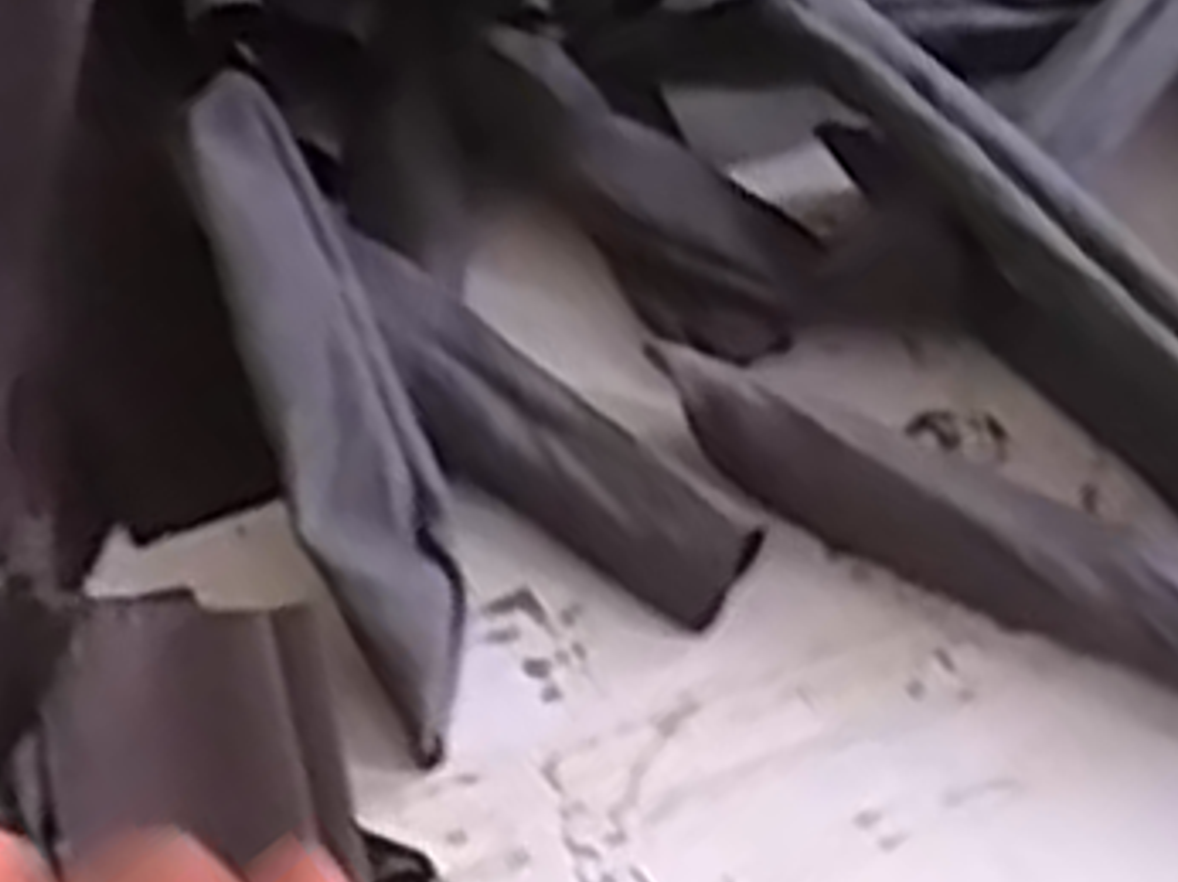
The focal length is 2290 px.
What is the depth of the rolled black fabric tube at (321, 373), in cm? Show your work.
Edge pixels: (200, 87), (451, 714)
Physical size ≈ 16.6 cm
Apparent size = √((451 - 200)² + (714 - 87)²) = 675 px
Distance = focal length × physical size / apparent size = 2290 × 16.6 / 675 = 56.3 cm
